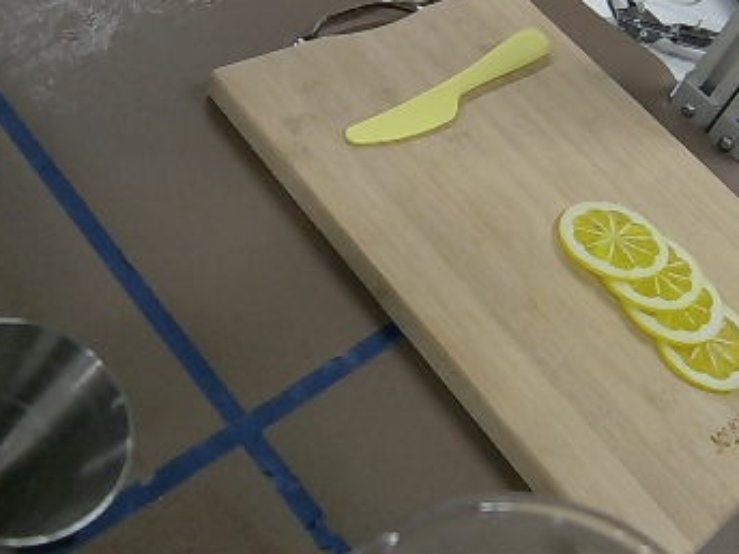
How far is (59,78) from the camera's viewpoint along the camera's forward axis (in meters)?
0.511

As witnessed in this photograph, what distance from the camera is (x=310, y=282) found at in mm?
480

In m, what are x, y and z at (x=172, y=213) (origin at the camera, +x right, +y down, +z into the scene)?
(-0.094, -0.031, 0.481)

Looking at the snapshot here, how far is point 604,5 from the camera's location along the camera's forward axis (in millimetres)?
879

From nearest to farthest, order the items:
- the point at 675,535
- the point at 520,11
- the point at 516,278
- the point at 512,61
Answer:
the point at 675,535
the point at 516,278
the point at 512,61
the point at 520,11

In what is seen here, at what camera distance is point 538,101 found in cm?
58.2

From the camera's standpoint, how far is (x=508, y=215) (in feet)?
1.703

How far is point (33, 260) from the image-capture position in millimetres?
445

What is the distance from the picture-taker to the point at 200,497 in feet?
1.328

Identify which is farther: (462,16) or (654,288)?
(462,16)

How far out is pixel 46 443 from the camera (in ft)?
0.759

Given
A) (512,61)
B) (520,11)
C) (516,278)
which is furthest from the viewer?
(520,11)

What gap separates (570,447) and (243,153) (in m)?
0.220

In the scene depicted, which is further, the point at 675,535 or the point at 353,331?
the point at 353,331

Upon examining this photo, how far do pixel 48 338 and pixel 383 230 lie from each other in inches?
11.03

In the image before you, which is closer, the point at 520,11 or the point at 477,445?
the point at 477,445

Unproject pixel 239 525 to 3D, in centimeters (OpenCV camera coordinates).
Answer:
(-5.0, 9.6, 40.2)

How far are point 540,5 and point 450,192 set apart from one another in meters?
0.220

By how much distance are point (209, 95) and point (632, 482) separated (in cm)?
28.7

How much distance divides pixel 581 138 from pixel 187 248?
0.242 metres

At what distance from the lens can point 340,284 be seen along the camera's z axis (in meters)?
0.484

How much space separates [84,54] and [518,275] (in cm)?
25.6

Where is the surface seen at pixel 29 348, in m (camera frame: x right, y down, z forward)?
(-0.074, 0.015, 0.222)
